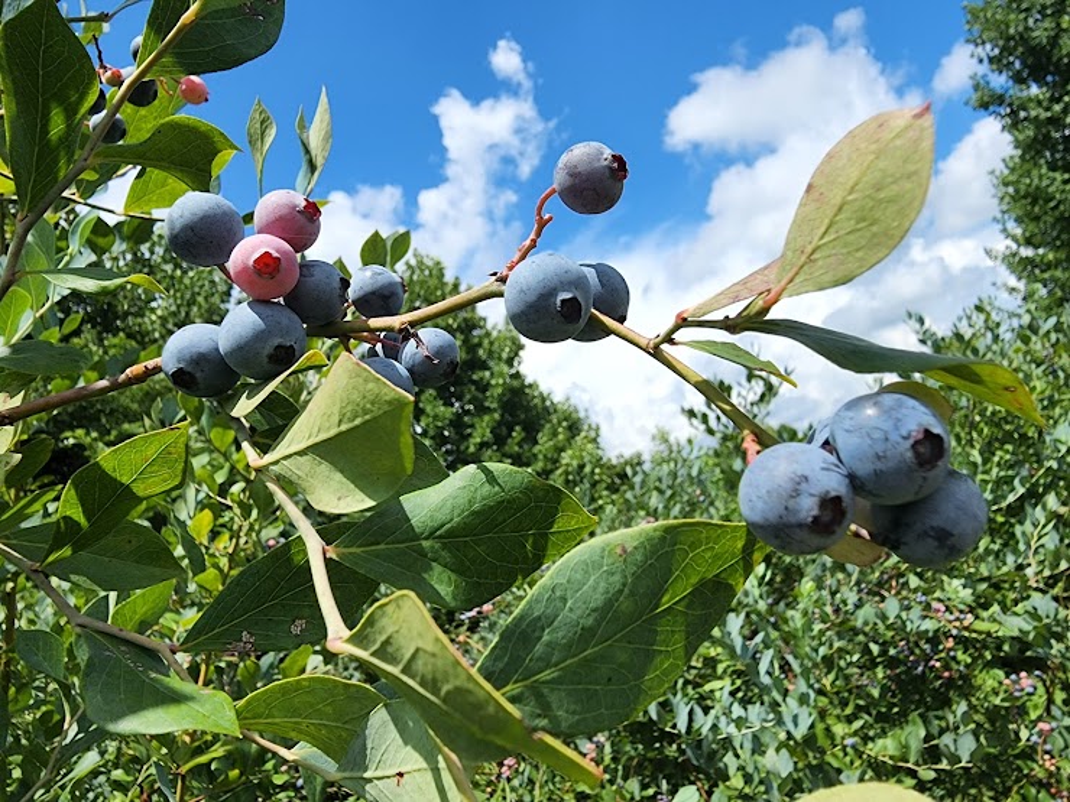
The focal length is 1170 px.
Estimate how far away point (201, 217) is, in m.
0.214
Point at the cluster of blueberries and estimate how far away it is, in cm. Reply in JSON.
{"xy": [284, 299], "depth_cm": 20.8}
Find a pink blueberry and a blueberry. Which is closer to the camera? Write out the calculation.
Pink blueberry: pixel (263, 266), depth ≈ 19.7 cm
Blueberry: pixel (891, 447), depth ≈ 15.1 cm
Depths: 15.1 < 19.7
Answer: blueberry
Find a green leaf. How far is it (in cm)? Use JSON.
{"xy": [902, 360], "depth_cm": 15.1}
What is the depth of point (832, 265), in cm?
15.7
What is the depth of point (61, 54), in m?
0.196
